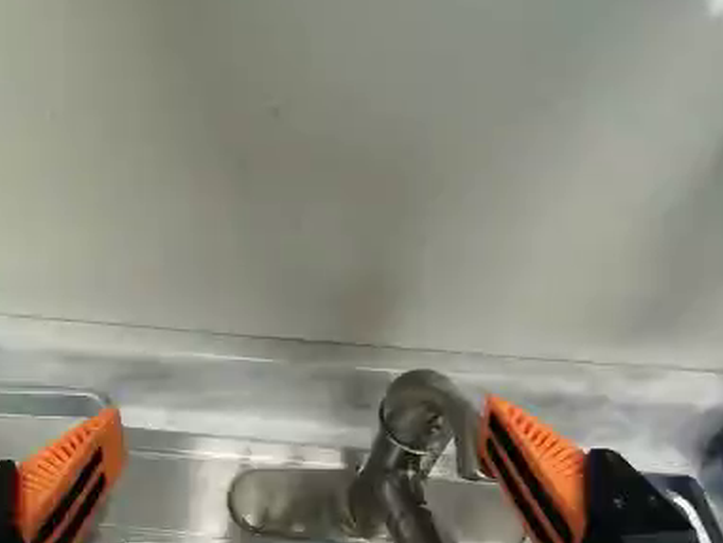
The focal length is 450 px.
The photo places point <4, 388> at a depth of 15.1 inches.
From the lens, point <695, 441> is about 18.3 inches away.
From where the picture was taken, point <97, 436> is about 5.6 inches away.
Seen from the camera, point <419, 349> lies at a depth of 16.1 inches.
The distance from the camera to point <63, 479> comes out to 4.8 inches.
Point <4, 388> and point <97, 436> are 13.8 inches apart.
